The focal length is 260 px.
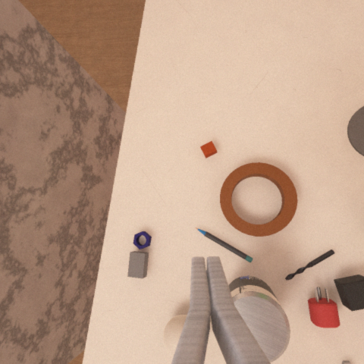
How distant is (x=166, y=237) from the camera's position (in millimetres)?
433

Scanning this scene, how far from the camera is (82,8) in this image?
5.294 feet

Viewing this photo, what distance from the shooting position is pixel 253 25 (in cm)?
46.7

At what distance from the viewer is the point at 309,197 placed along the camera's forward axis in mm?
401

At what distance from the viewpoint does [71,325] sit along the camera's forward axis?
0.92 meters

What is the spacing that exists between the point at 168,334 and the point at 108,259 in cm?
15.7

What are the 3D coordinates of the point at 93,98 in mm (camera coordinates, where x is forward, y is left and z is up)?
(907, 312, 292)

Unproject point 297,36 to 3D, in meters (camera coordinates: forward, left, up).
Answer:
(0.448, -0.194, 0.245)

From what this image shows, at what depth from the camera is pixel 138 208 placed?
45.1 centimetres

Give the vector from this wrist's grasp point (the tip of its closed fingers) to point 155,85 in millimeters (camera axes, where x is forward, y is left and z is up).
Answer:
(369, 61, 218)

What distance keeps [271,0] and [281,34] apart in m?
0.07

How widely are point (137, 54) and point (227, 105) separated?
0.21 m

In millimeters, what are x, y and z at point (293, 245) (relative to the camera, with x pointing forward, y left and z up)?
(394, -166, -94)

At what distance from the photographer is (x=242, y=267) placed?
1.319 ft

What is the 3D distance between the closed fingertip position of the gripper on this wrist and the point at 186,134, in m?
0.36

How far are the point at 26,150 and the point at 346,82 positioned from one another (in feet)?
2.28

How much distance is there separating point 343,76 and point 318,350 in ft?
1.34

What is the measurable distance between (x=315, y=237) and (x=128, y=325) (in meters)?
0.32

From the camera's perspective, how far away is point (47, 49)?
683 millimetres

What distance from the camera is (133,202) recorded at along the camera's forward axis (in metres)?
0.46
